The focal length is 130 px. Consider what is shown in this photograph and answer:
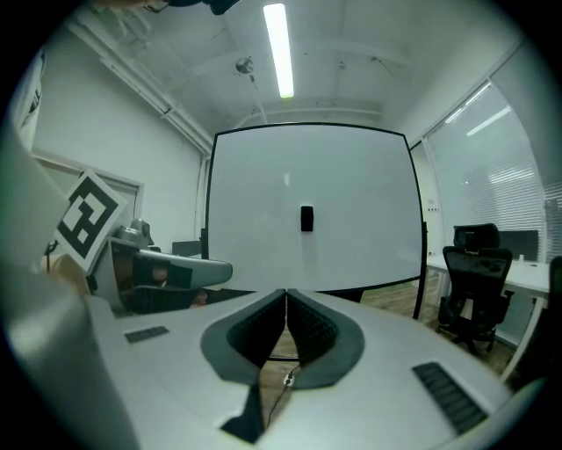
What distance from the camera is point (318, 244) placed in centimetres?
55.4

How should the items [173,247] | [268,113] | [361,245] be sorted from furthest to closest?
[268,113] → [173,247] → [361,245]

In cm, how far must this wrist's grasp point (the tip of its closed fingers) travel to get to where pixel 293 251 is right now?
46.2

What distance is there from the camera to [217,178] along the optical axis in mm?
615

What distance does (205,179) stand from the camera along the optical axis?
7.853 feet

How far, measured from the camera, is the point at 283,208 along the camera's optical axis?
57.7 cm

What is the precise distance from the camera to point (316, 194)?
571 millimetres

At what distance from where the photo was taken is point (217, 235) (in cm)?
59.4

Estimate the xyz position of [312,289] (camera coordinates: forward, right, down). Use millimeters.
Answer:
(538, 126, 290)

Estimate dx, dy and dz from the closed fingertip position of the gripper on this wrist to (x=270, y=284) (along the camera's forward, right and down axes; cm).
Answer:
(44.9, -4.7, 21.8)

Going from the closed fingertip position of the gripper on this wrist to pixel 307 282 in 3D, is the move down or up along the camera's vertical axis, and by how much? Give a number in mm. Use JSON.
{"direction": "down", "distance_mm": 205}

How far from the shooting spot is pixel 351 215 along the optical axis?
0.552 metres

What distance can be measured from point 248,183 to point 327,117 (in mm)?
2561

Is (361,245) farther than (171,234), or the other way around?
(171,234)

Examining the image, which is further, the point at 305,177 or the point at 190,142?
the point at 190,142

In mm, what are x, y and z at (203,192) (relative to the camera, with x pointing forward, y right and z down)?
(2358, -1578, -617)

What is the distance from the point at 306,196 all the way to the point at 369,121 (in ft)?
9.409

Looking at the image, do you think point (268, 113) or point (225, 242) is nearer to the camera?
point (225, 242)

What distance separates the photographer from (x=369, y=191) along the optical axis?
0.553 metres

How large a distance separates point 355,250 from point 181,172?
263.8cm

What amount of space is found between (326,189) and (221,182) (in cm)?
50.3

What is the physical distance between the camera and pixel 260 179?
596 millimetres

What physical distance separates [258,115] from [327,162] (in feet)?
8.044

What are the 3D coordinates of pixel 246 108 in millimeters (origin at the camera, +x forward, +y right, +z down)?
(2014, -701, -2182)

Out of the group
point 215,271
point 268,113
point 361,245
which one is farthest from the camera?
point 268,113

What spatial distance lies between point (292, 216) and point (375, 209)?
15.34 inches

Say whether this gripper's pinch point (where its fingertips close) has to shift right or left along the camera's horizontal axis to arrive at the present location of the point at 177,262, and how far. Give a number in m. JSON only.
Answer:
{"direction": "left", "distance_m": 0.090}
